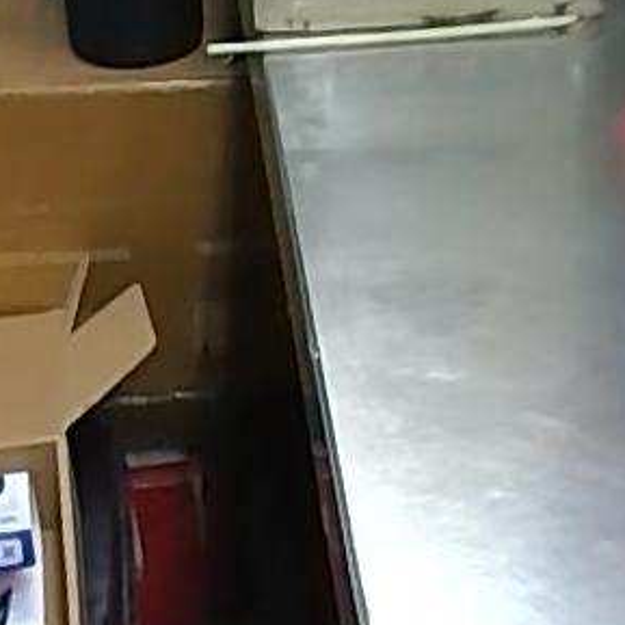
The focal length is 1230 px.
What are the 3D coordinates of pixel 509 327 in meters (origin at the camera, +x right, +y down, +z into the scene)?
(0.075, 0.005, 0.486)

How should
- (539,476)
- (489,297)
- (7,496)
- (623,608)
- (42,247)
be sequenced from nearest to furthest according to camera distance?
(623,608) → (539,476) → (489,297) → (7,496) → (42,247)

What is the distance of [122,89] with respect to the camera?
780mm

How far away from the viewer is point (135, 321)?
83.1 centimetres

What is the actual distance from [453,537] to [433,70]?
337 mm

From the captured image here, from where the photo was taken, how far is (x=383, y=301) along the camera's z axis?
1.634ft

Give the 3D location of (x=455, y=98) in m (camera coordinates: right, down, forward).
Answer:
(0.081, -0.121, 0.695)

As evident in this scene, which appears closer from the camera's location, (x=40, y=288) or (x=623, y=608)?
(x=623, y=608)

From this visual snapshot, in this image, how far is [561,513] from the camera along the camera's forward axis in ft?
1.367

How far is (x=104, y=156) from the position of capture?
0.813 m

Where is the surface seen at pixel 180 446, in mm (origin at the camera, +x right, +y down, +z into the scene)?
(-113, 114, 1068)

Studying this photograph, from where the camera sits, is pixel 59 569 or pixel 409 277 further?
pixel 59 569

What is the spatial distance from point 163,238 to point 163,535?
0.374 meters

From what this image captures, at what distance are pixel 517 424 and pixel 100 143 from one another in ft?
1.454

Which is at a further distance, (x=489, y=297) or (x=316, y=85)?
(x=316, y=85)

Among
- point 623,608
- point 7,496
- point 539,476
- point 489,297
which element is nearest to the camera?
point 623,608

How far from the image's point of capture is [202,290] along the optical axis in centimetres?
90.7

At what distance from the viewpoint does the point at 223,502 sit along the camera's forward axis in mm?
1110

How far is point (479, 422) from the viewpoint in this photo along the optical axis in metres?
0.447

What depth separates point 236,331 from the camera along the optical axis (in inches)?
37.23

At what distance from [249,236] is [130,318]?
0.107 metres

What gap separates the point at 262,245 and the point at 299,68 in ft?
0.765

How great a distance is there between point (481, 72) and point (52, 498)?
0.327 metres
